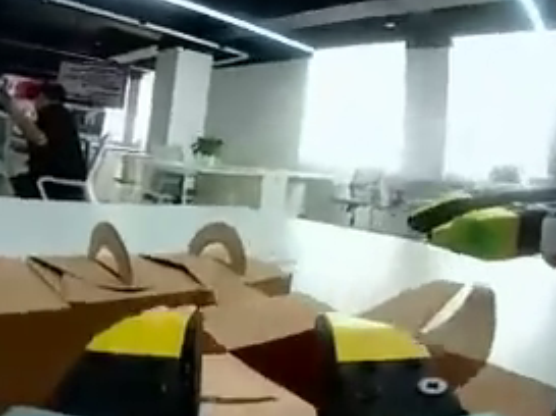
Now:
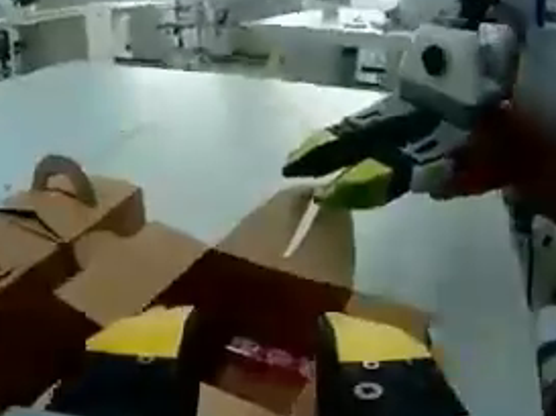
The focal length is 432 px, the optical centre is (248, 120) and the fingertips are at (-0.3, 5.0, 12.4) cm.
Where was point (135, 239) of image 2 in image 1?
[275, 299]
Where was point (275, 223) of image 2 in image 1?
[419, 305]
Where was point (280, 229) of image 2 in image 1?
[422, 310]
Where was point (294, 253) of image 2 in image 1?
[433, 330]
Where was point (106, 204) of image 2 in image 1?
[255, 276]
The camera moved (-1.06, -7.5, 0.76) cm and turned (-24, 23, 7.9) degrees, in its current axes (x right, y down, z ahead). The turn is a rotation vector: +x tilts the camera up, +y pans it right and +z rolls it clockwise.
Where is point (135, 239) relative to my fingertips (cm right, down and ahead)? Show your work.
In image 1: (275, 299)
Lens distortion: large, but it has little effect on this depth
With the camera's turn undone = (275, 299) rotated by (24, -23, -7.9) degrees = (110, 118)
Disparity in y = 118 − 239 = -121 px
Pixels from centre = 118 − 120 = -2 px
Depth = (focal length × move down − pixels from centre × move ahead) ÷ disparity = (432 × (-7.5) − (-2) × 0.76) ÷ (-121) = (-3240 − (-1.52)) ÷ (-121) = -3238.48 ÷ (-121) = 26.8 cm
Right of the camera ≈ -7.4 cm
Down from the camera ≈ 7.8 cm
From the fingertips = (right, down, depth) − fingertips = (-7.4, 7.8, 26.8) − (-0.3, 5.0, 12.4) = (-7.1, 2.8, 14.4) cm
Between the fingers? no
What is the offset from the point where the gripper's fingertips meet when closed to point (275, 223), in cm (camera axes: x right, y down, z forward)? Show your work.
In image 1: (419, 305)
Lens distortion: too large to triangulate
Depth ≈ 29.2 cm
Right of the camera ≈ 1.9 cm
Down from the camera ≈ 7.1 cm
From the fingertips = (right, down, depth) − fingertips = (1.9, 7.1, 29.2) − (-0.3, 5.0, 12.4) = (2.2, 2.1, 16.8) cm
Between the fingers? no
